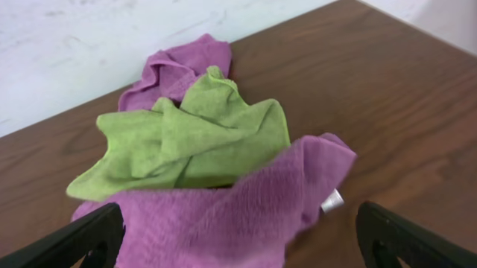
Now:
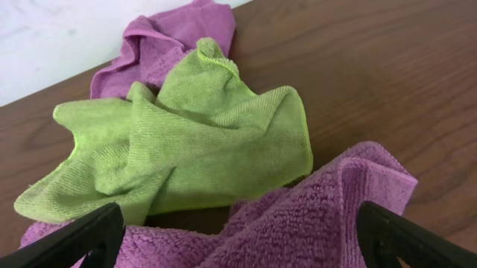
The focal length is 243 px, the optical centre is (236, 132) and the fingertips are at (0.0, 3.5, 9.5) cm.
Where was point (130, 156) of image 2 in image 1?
[163, 146]
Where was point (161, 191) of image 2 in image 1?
[181, 175]
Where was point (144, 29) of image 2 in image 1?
[164, 59]
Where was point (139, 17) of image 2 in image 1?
[159, 51]
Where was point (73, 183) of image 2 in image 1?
[117, 169]
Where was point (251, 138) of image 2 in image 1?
[247, 135]
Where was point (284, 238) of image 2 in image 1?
[264, 190]
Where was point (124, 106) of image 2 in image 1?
[151, 115]
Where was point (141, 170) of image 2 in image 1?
[171, 156]
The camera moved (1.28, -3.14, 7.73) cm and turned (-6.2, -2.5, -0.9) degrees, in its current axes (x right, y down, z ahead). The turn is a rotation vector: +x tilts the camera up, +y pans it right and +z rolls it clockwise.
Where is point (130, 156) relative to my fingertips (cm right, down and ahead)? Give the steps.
In image 1: (163, 146)
Lens distortion: small
Without the rotation = (163, 146) rotated by (6.2, 2.5, 0.9) degrees = (174, 119)
Shift in x = 174 - 130 = 44 px
Pixels from centre = 174 - 236 = -62 px
Depth = (focal length × move right - pixels from centre × move ahead) / shift = (243 × 1.28 - (-62) × 7.73) / 44 = (311.04 - (-479.26)) / 44 = 790.3 / 44 = 18.0 cm
Right of the camera = (x - centre x) × depth / focal length = (130 - 236) × 18.0 / 243 = -7.9 cm
Down from the camera = (y - centre y) × depth / focal length = (156 - 132) × 18.0 / 243 = 1.8 cm
From the fingertips = (right, down, depth) - fingertips = (-7.9, 1.8, 18.0) - (0.0, 3.5, 9.5) = (-7.9, -1.7, 8.5) cm
Would closing now pinch that exact spot? no
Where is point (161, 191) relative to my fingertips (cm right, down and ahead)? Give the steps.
In image 1: (181, 175)
Lens distortion: small
Without the rotation = (181, 175) rotated by (6.2, 2.5, 0.9) degrees = (192, 147)
Shift in y = 147 - 191 = -44 px
Pixels from centre = 147 - 132 = 15 px
Depth = (focal length × move down - pixels from centre × move ahead) / shift = (243 × (-3.14) - 15 × 7.73) / (-44) = (-763.02 - 115.95) / (-44) = -878.97 / (-44) = 20.0 cm
Right of the camera = (x - centre x) × depth / focal length = (161 - 236) × 20.0 / 243 = -6.2 cm
Down from the camera = (y - centre y) × depth / focal length = (191 - 132) × 20.0 / 243 = 4.9 cm
From the fingertips = (right, down, depth) - fingertips = (-6.2, 4.9, 20.0) - (0.0, 3.5, 9.5) = (-6.2, 1.4, 10.5) cm
Would closing now pinch that exact spot? no
